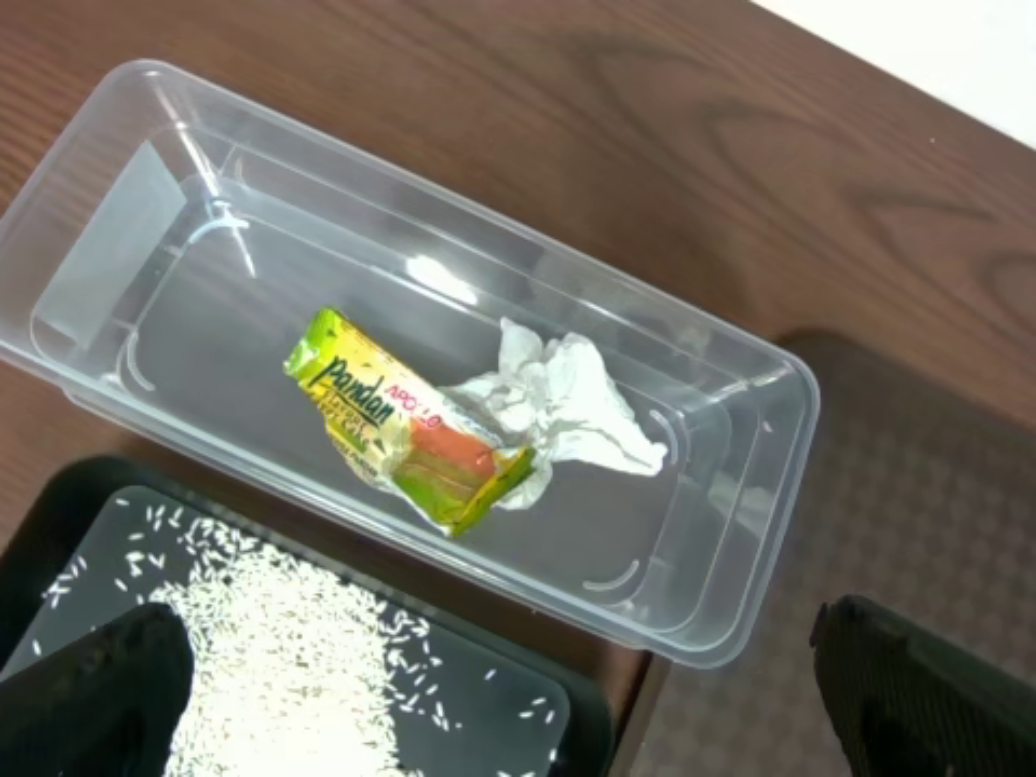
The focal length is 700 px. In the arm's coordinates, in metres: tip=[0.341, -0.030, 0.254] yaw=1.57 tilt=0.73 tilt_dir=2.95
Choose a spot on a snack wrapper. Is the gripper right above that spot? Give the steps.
Snack wrapper: at (417, 450)
Going straight down, the gripper lands at: (406, 590)
Error right in the picture ≈ 0.002 m
Error up in the picture ≈ 0.066 m
Picture right, in the arm's axes = (cos(yaw), sin(yaw)) = (cos(1.57), sin(1.57)) = (0.001, 1.000)
Picture up, in the arm's axes = (-sin(yaw), cos(yaw)) = (-1.000, 0.001)
Move = error right * picture right + error up * picture up = 0.002 * (0.001, 1.000) + 0.066 * (-1.000, 0.001) = (-0.066, 0.002) m
Goal = tip + move = (0.341, -0.030) + (-0.066, 0.002) = (0.275, -0.028) m
Length of the move = sqrt((-0.066)^2 + 0.002^2) = 0.066 m
Lined up (within 0.02 m)? 0.066 >= 0.02, so no
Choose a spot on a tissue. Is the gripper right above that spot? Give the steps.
Tissue: at (547, 400)
Going straight down, the gripper lands at: (406, 590)
Error right in the picture ≈ 0.062 m
Error up in the picture ≈ 0.090 m
Picture right, in the arm's axes = (cos(yaw), sin(yaw)) = (cos(1.57), sin(1.57)) = (0.001, 1.000)
Picture up, in the arm's axes = (-sin(yaw), cos(yaw)) = (-1.000, 0.001)
Move = error right * picture right + error up * picture up = 0.062 * (0.001, 1.000) + 0.090 * (-1.000, 0.001) = (-0.090, 0.062) m
Goal = tip + move = (0.341, -0.030) + (-0.090, 0.062) = (0.251, 0.032) m
Length of the move = sqrt((-0.090)^2 + 0.062^2) = 0.109 m
Lined up (within 0.02 m)? 0.109 >= 0.02, so no
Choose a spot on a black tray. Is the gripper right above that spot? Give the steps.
Black tray: at (9, 618)
Going straight down, the gripper lands at: (406, 590)
Error right in the picture ≈ -0.175 m
Error up in the picture ≈ -0.012 m
Picture right, in the arm's axes = (cos(yaw), sin(yaw)) = (cos(1.57), sin(1.57)) = (0.001, 1.000)
Picture up, in the arm's axes = (-sin(yaw), cos(yaw)) = (-1.000, 0.001)
Move = error right * picture right + error up * picture up = -0.175 * (0.001, 1.000) + (-0.012) * (-1.000, 0.001) = (0.012, -0.175) m
Goal = tip + move = (0.341, -0.030) + (0.012, -0.175) = (0.353, -0.205) m
Length of the move = sqrt(0.012^2 + (-0.175)^2) = 0.175 m
Lined up (within 0.02 m)? 0.175 >= 0.02, so no
